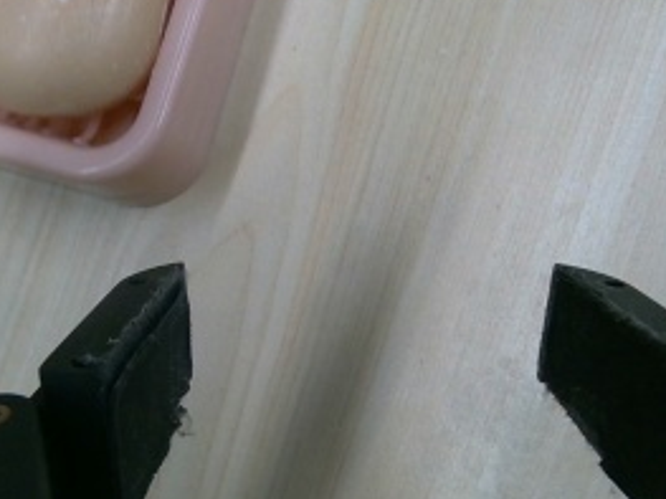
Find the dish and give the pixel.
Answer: 173,143
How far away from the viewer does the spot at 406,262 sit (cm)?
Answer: 15.7
